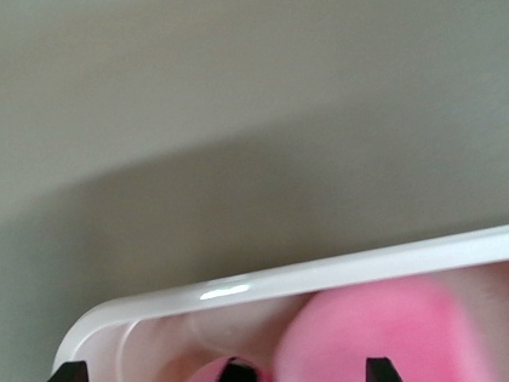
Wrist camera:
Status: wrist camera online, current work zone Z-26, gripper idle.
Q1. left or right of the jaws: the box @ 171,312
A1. Left.

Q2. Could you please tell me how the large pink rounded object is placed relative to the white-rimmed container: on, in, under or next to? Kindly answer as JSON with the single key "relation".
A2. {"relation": "in"}

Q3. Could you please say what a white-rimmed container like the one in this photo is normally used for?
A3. Holding or storing things

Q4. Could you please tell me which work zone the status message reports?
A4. Z-26

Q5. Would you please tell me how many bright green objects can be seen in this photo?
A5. None

